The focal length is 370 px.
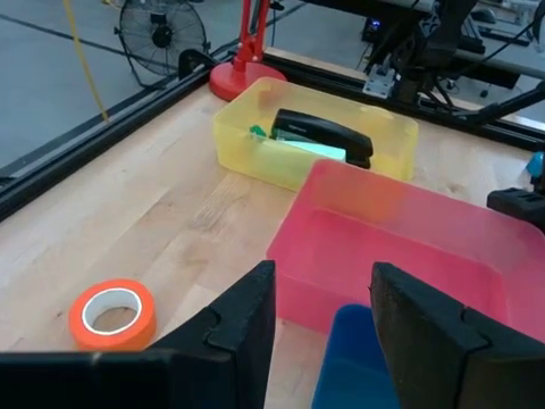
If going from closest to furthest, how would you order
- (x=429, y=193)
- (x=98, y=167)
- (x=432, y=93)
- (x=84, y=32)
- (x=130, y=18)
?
(x=429, y=193)
(x=98, y=167)
(x=432, y=93)
(x=130, y=18)
(x=84, y=32)

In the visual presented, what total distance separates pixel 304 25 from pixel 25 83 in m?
2.691

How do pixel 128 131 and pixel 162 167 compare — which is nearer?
pixel 162 167

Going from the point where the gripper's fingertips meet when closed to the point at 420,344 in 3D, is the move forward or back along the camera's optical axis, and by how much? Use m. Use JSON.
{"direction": "back", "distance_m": 0.037}

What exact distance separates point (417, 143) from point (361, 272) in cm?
34.2

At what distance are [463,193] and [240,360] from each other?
21.76 inches

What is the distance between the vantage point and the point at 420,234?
427 millimetres

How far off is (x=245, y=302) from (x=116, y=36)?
3.622 m

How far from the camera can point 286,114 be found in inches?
20.36

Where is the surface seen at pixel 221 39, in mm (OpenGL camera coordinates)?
(-445, 1466, -3288)

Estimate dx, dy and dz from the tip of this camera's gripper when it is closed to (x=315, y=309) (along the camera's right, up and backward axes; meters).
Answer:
(0.021, -0.067, -0.194)

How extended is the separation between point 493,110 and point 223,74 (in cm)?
50.3

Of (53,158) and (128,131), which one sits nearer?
(53,158)

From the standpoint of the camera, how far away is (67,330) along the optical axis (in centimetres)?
29.6

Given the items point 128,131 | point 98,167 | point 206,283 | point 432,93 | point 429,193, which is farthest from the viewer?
point 432,93

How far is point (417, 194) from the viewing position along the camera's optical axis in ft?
1.329

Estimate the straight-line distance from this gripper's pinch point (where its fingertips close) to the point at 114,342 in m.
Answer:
0.223

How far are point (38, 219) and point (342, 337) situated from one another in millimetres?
322

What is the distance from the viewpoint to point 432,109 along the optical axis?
70.6cm

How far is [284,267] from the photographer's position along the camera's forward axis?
373 mm

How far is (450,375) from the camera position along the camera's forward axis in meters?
0.062

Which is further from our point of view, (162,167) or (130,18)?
(130,18)

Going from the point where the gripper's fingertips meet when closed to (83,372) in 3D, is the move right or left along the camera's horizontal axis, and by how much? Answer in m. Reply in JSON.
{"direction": "left", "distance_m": 0.033}

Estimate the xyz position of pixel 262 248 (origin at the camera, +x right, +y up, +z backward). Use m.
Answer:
(-0.010, -0.047, -0.393)

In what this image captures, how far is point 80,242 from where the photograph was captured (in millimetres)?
366

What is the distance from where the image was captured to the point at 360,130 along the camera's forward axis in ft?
1.944

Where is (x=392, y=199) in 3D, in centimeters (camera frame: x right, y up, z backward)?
(13.8, 0.6, -41.8)
